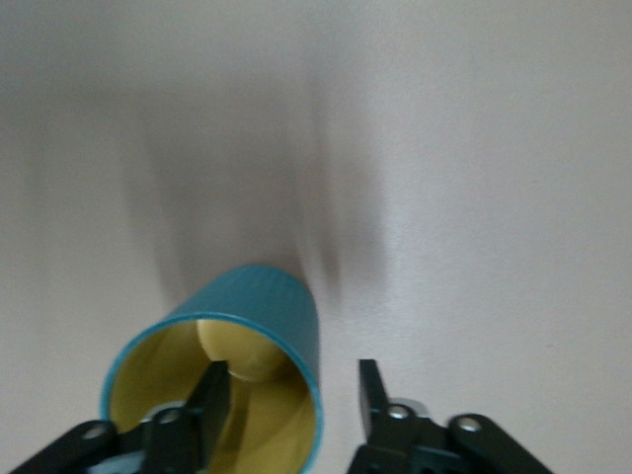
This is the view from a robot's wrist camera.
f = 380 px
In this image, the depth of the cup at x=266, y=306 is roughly 15.0 cm.
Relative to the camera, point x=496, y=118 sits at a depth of 21.4 cm.
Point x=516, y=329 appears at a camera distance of 22.9 cm.
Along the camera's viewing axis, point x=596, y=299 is 22.5 cm out.
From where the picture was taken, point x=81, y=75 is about 21.7 cm away.
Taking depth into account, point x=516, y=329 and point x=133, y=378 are 20.8 cm apart.
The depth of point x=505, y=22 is 20.8 cm.
